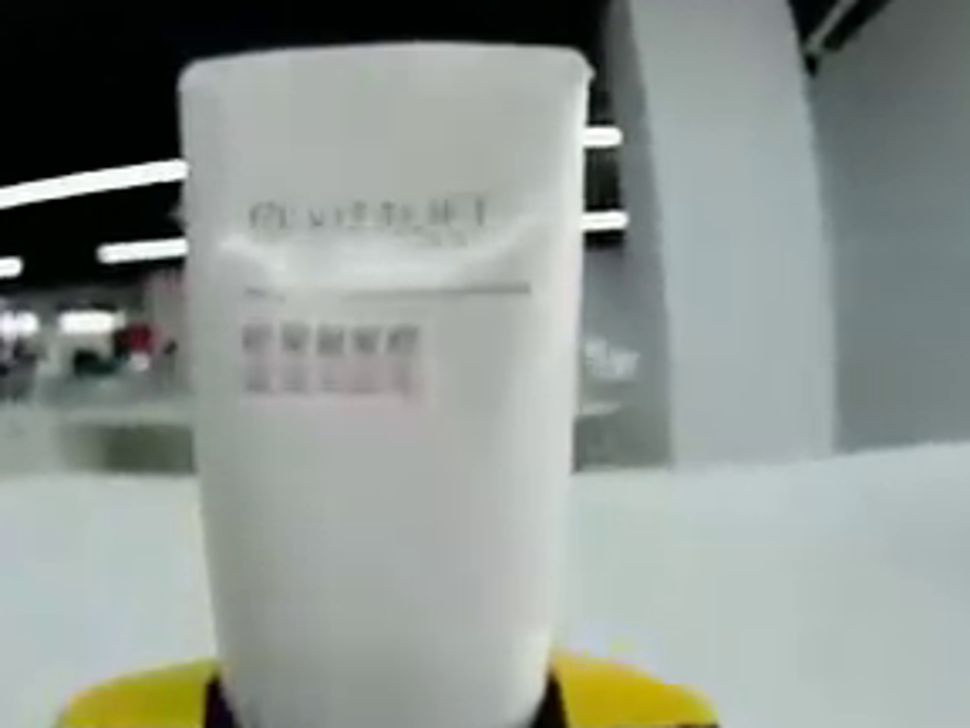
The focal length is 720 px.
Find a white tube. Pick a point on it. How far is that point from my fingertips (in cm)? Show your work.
Where the fingertips would meet: pixel (447, 649), depth ≈ 12.8 cm
White tube: pixel (382, 193), depth ≈ 7.9 cm
Forward = object depth - fingertip depth = 7.9 - 12.8 = -4.9 cm
Right of the fingertips ≈ -1.2 cm
Down from the fingertips ≈ -7.4 cm
Distance = √(forward² + right² + down²) = √((-4.9)² + (-1.2)² + (-7.4)²) = 9.0 cm
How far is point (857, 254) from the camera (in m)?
3.057
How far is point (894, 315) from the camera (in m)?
2.741
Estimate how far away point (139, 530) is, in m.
0.672
